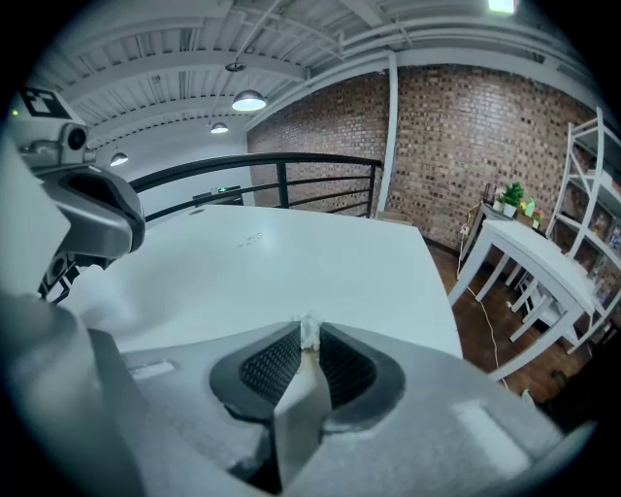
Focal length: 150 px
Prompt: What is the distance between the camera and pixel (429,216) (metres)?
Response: 1.589 metres

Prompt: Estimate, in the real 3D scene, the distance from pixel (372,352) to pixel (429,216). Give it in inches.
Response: 85.9 inches

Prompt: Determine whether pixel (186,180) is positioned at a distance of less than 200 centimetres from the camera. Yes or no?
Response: no

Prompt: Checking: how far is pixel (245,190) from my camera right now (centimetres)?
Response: 92.3 centimetres

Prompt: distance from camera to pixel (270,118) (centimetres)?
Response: 312.7 centimetres

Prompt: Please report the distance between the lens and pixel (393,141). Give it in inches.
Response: 56.9 inches

